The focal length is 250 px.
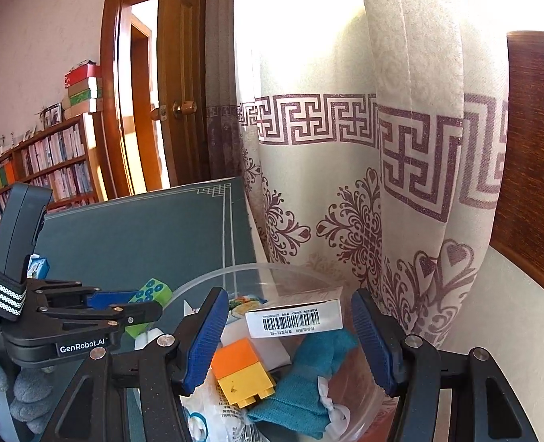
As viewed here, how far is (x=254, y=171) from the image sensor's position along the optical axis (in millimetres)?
514

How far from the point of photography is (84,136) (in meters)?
1.133

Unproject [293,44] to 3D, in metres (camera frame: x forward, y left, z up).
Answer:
(0.192, -0.017, 0.169)

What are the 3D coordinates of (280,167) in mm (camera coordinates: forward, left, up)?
(241, -8, 53)

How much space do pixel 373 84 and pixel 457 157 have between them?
12.9cm

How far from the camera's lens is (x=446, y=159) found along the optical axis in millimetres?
86

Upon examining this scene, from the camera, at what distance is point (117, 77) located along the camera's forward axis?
1207 mm

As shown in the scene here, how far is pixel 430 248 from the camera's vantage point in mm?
107

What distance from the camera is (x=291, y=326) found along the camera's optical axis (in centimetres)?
15.0

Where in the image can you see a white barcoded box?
(293, 318)

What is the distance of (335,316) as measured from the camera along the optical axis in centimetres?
15.1

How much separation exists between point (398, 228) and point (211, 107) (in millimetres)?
1087

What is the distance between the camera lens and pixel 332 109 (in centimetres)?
22.3

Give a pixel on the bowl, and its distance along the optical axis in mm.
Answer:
(223,278), 277 mm

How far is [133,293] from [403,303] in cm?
23.2

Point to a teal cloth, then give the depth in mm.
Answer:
[311,376], 156 mm

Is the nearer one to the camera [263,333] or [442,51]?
[442,51]

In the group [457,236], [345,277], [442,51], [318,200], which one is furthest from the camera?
[345,277]

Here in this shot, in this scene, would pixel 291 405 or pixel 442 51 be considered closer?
pixel 442 51

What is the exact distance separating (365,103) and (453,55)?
0.137 m
